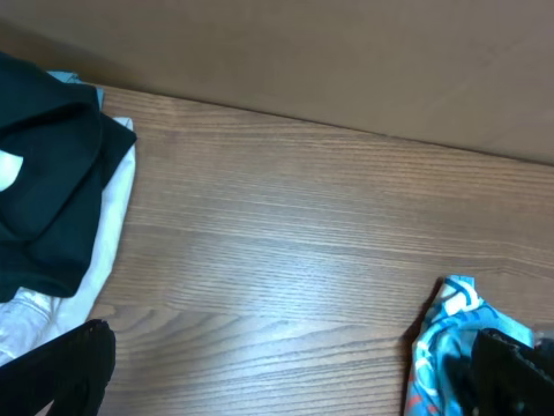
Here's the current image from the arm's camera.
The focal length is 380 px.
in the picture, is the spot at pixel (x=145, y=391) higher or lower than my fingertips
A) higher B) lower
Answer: B)
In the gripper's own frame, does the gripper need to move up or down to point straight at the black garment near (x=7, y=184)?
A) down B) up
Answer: A)
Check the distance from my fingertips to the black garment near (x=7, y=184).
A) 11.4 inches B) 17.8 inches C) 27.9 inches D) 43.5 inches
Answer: A)
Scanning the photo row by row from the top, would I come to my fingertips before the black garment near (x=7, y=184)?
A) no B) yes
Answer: A)
